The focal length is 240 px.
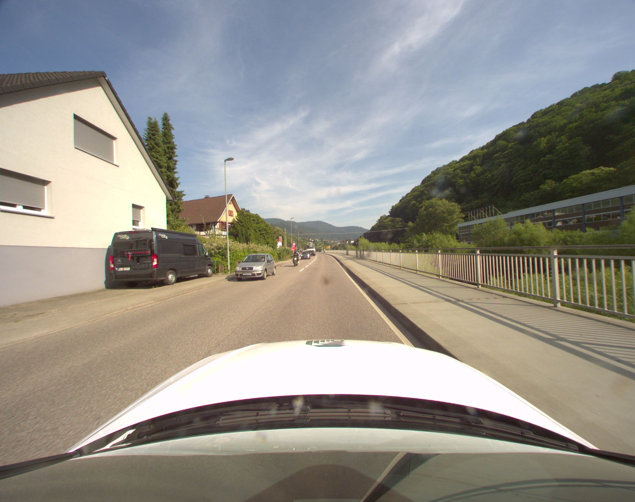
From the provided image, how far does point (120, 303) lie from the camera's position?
279 inches

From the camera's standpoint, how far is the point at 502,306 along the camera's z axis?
5.00m

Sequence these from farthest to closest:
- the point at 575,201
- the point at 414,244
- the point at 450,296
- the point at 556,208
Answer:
the point at 414,244, the point at 556,208, the point at 575,201, the point at 450,296

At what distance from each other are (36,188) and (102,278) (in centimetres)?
388

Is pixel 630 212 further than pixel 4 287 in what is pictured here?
Yes

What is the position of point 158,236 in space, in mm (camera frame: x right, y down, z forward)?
(-7022, -567, 10235)

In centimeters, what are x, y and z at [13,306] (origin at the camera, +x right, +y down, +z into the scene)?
(-930, 168, 716)

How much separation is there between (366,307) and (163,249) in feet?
30.5

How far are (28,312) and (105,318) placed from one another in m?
2.88

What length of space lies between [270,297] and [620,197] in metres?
66.2

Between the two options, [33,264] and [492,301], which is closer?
[492,301]

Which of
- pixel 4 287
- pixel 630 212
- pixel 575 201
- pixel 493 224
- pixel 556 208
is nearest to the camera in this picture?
pixel 4 287

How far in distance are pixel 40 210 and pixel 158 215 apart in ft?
18.5

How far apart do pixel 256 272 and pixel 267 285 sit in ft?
9.60

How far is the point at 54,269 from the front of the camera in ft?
27.4

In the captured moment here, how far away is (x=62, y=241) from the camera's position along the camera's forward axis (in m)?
8.64

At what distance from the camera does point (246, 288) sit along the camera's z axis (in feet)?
33.2

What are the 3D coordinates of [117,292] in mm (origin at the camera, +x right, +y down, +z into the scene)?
(-8167, 1679, 9509)

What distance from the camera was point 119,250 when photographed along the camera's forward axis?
32.8ft

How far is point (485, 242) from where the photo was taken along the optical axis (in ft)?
136

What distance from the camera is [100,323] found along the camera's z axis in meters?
5.32

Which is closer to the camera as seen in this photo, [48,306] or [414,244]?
[48,306]

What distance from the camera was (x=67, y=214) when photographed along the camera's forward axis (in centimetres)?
883
